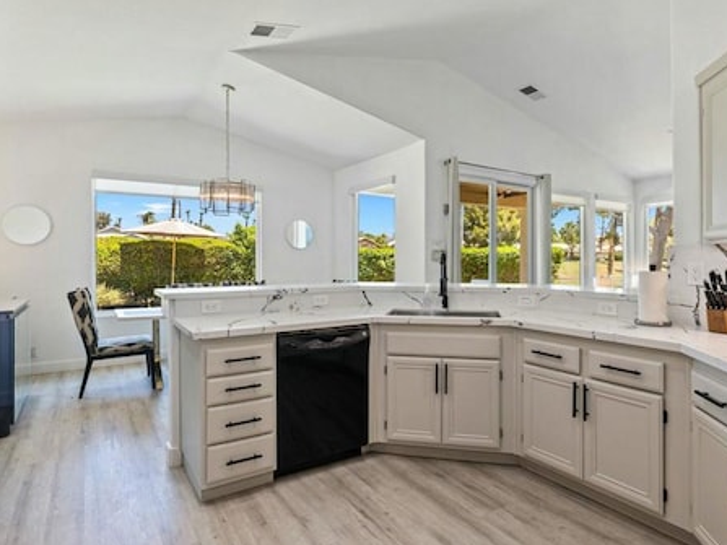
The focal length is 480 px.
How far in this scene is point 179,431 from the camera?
296cm

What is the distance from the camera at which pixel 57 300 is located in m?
5.45

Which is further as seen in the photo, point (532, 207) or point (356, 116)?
point (532, 207)

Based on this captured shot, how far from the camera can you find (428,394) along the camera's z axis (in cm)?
292

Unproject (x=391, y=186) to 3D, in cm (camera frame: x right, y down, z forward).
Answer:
(33, -101, 553)

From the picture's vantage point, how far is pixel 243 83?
4489 millimetres

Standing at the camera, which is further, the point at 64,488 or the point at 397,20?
the point at 397,20

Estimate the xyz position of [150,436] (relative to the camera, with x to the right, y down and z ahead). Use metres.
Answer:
(-1.50, 1.16, 3.46)

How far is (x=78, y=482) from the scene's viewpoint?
280 centimetres

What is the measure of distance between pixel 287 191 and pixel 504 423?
4654 millimetres

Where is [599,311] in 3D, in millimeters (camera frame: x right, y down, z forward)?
(1434, 235, 2837)

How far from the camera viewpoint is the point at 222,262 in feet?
21.4

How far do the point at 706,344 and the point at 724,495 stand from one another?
58cm

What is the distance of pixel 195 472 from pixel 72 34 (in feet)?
9.58

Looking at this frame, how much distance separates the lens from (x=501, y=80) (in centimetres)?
482

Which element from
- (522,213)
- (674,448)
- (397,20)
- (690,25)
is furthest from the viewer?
(522,213)

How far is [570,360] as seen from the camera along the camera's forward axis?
8.07 ft

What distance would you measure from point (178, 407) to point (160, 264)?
3.77 meters

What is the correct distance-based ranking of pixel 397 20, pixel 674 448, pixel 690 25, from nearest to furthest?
pixel 674 448
pixel 690 25
pixel 397 20

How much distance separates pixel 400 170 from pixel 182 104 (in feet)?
8.29

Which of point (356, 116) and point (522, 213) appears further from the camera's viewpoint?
point (522, 213)

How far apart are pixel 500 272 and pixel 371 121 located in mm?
2257

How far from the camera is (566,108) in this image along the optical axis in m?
5.06
